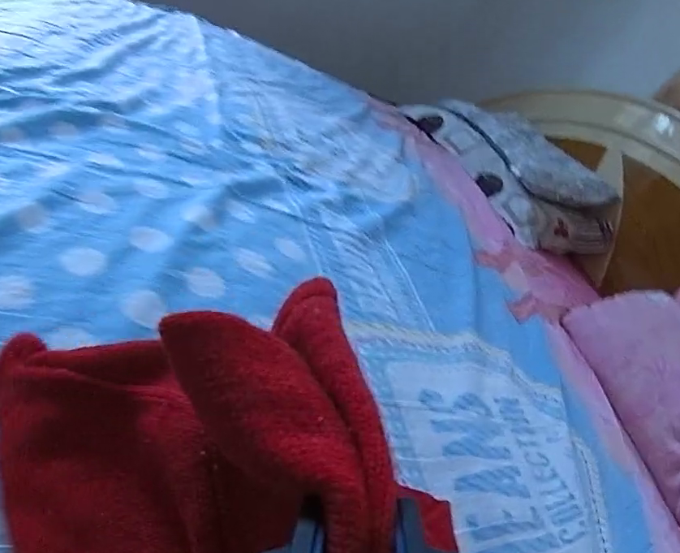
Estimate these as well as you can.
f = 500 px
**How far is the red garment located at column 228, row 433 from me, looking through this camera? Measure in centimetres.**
I'd estimate 11.3 centimetres.

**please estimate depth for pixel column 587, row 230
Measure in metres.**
Around 1.114 metres.

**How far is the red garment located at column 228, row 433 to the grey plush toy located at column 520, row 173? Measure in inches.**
~43.4 inches

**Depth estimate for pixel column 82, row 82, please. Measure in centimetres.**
Maybe 47.2 centimetres.

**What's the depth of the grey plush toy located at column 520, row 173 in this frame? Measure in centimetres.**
Around 108.3 centimetres.

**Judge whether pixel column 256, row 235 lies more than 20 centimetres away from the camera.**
Yes.

